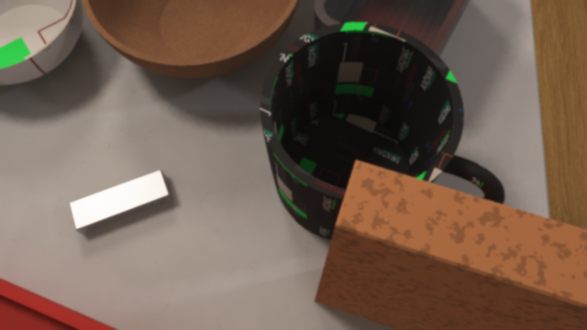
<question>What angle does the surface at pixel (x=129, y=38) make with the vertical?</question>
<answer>Around 42°</answer>
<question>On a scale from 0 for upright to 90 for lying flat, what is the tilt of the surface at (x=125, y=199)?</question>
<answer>Around 90°</answer>
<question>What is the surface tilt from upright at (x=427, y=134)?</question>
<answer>Around 2°</answer>
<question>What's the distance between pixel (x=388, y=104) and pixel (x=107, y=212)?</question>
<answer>Around 18.8 centimeters</answer>
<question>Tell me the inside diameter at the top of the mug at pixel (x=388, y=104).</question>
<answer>Around 9.0 centimeters</answer>
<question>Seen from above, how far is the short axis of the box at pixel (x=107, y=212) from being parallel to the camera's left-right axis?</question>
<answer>Around 68°</answer>
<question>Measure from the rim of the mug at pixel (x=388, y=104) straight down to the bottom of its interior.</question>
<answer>Around 8.7 centimeters</answer>
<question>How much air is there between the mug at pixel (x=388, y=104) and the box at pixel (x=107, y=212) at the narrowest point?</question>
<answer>Around 6.6 centimeters</answer>
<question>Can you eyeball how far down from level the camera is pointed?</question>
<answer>Around 68°</answer>
